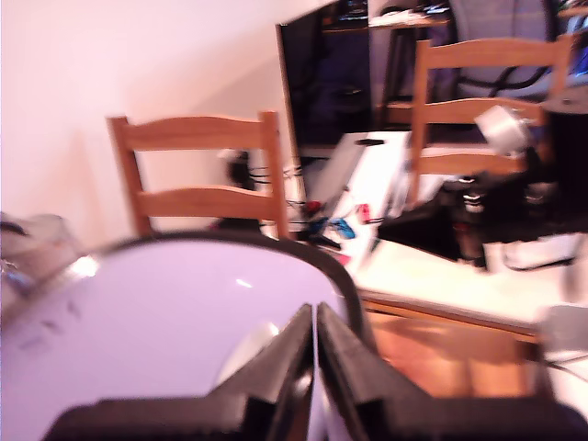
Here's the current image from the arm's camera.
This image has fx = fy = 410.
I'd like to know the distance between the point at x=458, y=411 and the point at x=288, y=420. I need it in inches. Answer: ~1.6 inches
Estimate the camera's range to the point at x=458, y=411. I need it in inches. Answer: It's roughly 2.1 inches from the lens.
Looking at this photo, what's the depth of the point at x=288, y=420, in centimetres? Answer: 8.5 centimetres or so.
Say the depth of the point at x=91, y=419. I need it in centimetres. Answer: The point at x=91, y=419 sits about 5.5 centimetres away.
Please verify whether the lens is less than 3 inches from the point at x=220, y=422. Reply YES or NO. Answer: YES
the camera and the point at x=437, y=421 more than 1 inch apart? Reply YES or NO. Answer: YES
